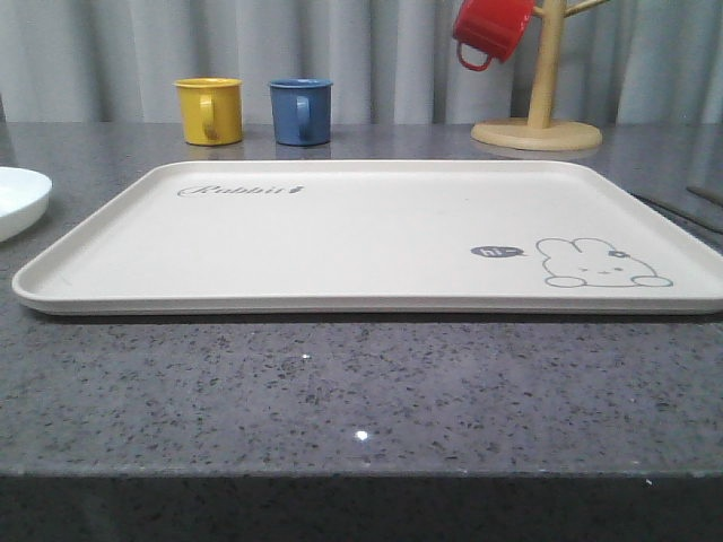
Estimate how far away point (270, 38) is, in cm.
73.2
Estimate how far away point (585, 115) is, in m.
0.814
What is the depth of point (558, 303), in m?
0.264
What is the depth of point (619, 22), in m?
0.789
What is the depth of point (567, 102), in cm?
76.4
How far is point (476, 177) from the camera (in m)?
0.500
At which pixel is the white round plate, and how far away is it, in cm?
(24, 193), 45.0 cm
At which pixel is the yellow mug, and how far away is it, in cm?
(210, 107), 60.5 cm
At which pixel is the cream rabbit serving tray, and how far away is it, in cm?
(639, 256), 34.3 cm
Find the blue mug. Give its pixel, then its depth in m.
(302, 106), 0.605 m
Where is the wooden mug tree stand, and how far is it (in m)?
(540, 132), 0.663 m
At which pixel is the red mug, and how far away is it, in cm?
(497, 27), 60.5 cm
